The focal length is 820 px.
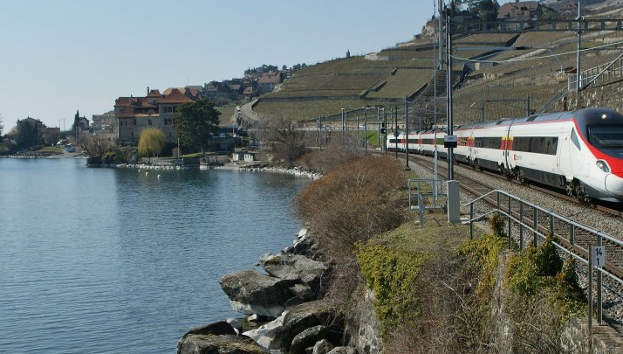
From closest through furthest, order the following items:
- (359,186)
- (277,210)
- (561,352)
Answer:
1. (561,352)
2. (359,186)
3. (277,210)

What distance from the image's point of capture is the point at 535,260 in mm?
12643

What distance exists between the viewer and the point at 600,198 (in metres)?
23.9

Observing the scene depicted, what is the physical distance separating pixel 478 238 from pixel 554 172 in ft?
38.9

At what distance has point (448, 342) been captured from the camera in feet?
50.7

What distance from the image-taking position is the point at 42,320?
92.7 feet

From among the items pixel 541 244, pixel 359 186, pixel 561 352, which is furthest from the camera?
pixel 359 186

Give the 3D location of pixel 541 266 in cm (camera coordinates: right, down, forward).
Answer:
(352, 136, 1257)

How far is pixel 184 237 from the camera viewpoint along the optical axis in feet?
161

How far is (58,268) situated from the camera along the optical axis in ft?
127

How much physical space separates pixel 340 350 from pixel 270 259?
1313 centimetres

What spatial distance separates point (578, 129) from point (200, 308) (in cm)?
1441

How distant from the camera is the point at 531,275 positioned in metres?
12.6

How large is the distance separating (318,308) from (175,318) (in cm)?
630

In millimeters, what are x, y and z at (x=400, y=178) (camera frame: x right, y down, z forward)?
(4235, 85, 38834)

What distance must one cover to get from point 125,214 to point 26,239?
14.3 metres

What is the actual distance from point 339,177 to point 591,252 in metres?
29.8

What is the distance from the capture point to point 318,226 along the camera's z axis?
99.4 ft

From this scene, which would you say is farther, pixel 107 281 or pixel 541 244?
pixel 107 281

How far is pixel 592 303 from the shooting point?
35.0 ft

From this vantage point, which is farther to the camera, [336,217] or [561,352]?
[336,217]

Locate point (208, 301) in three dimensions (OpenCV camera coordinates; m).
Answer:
(-3.92, 4.70, 30.92)

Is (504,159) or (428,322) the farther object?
(504,159)
